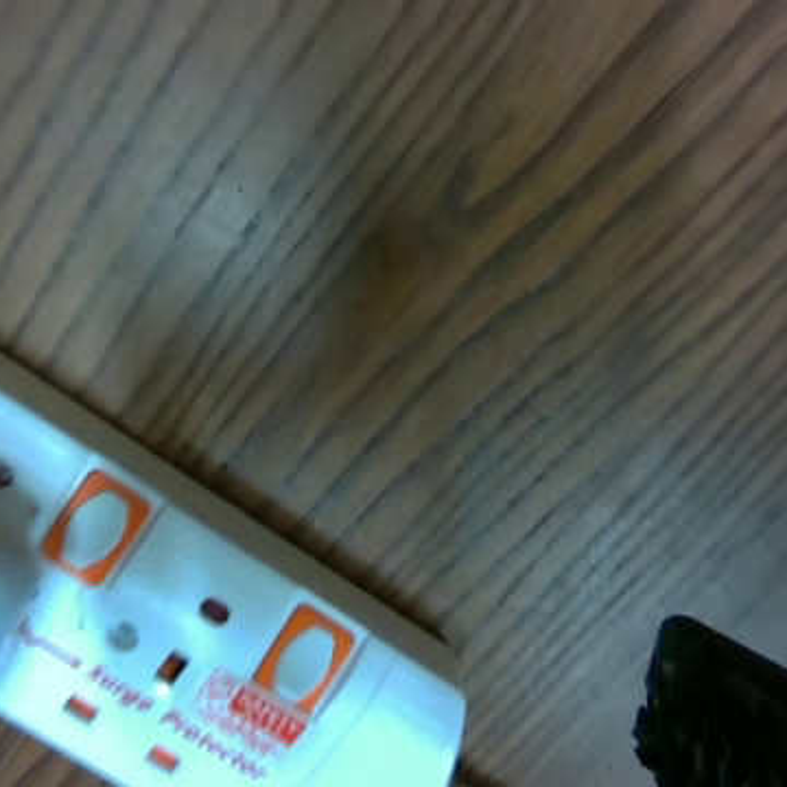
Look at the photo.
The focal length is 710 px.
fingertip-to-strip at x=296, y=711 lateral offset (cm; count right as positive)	-0.3
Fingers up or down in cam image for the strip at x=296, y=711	down
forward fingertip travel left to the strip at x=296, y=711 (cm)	4.1
